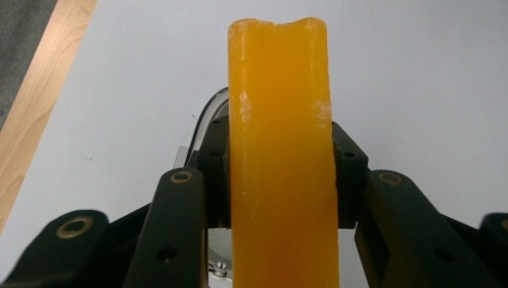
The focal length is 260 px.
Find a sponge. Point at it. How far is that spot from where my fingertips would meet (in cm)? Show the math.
Where the fingertips would meet: pixel (265, 132), depth ≈ 10.8 cm
Sponge: pixel (279, 162), depth ≈ 7.9 cm
Forward = object depth − fingertip depth = 7.9 − 10.8 = -2.9 cm
Right of the fingertips ≈ 0.3 cm
Down from the fingertips ≈ 1.0 cm
Straight-line distance = √(forward² + right² + down²) = √((-2.9)² + 0.3² + 1.0²) = 3.1 cm
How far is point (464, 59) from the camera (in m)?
0.22
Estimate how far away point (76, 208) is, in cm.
23.0
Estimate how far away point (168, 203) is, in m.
0.07
